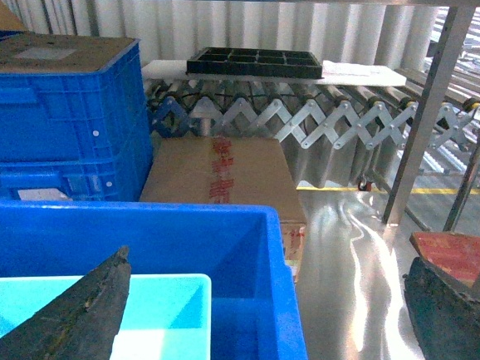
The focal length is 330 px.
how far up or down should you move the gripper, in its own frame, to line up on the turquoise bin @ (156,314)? Shift 0.312 metres down.
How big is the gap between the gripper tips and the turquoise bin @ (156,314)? 0.408 metres away.
